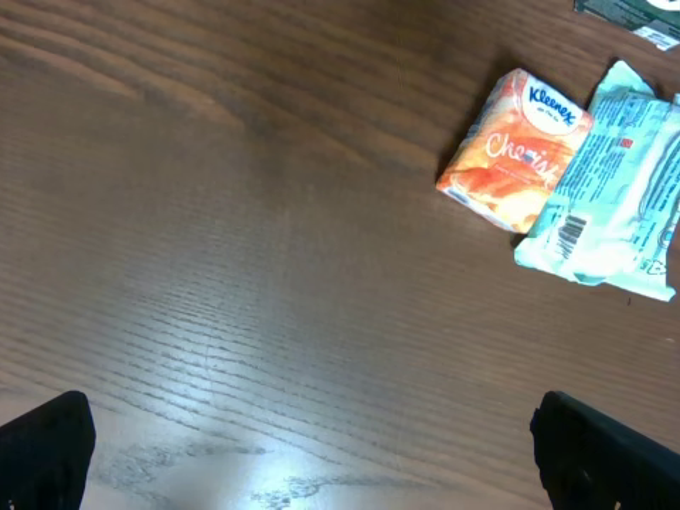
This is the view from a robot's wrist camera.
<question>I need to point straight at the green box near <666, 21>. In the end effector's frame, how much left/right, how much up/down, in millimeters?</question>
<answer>right: 195 millimetres and up: 78 millimetres</answer>
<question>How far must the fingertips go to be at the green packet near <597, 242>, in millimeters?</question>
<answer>223 millimetres</answer>
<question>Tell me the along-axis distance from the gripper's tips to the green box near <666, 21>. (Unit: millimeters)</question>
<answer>209 millimetres</answer>
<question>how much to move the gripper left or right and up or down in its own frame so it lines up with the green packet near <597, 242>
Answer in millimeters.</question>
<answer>right: 157 millimetres and down: 31 millimetres</answer>
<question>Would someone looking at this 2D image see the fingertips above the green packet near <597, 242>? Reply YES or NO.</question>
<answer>NO</answer>
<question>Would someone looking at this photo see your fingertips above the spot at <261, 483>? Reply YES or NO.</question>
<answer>YES</answer>
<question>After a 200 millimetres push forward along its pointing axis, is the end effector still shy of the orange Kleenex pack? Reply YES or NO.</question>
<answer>NO</answer>
